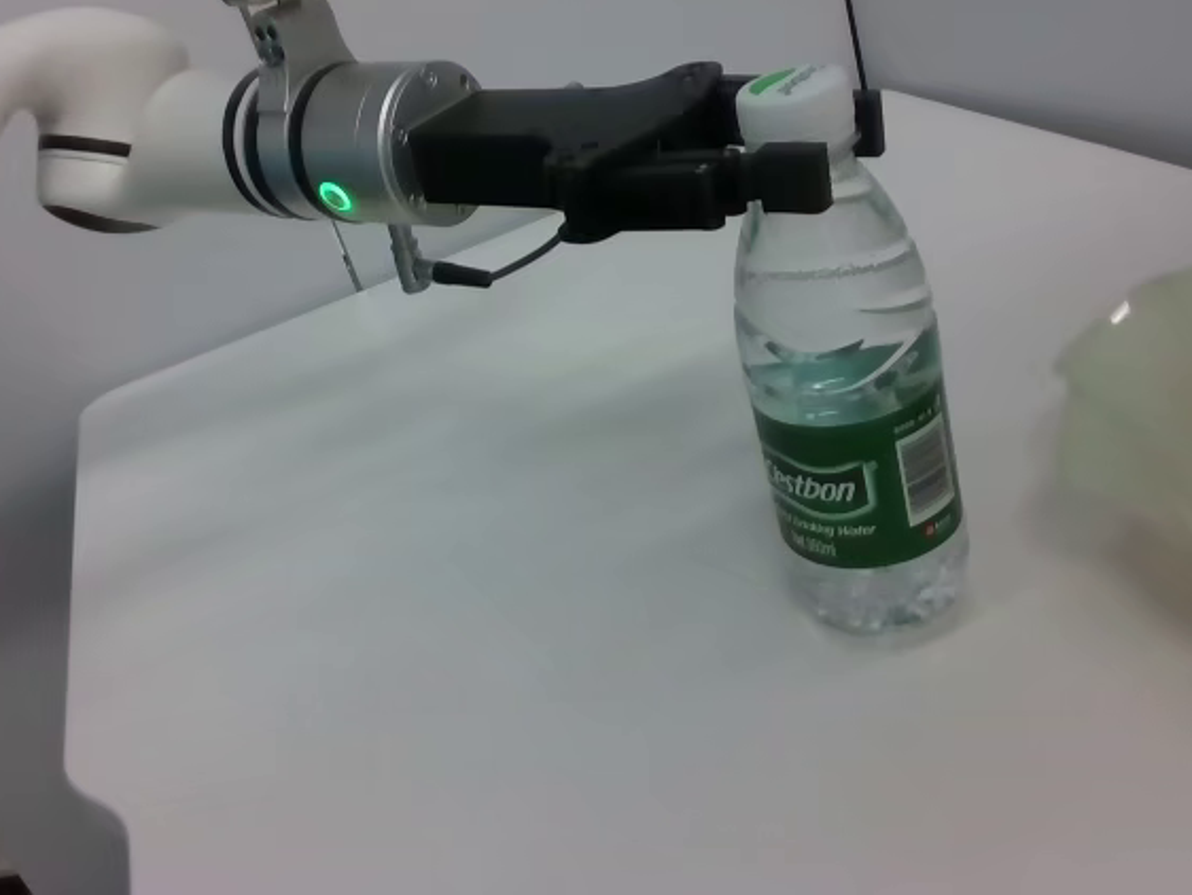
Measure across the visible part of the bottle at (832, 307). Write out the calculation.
Actual span ~ 18.5 cm
Edges: (785, 71), (897, 629)
Span in the image = sqrt((897 - 785)**2 + (629 - 71)**2) = 569 px
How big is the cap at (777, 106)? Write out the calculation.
Actual span ~ 3.2 cm
Edges: (737, 106), (853, 106)
Span in the image = 853 - 737 = 116 px
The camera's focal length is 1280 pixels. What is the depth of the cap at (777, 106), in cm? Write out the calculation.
Distance from the camera = focal length * actual span / span in the image = 1280 * 3.2 / 116 = 35.3 cm
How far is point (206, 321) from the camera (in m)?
0.86
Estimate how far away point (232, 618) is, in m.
0.56
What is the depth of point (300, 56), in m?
0.46
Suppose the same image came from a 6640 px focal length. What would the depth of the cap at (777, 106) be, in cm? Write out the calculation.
Distance from the camera = focal length * actual span / span in the image = 6640 * 3.2 / 116 = 183.2 cm
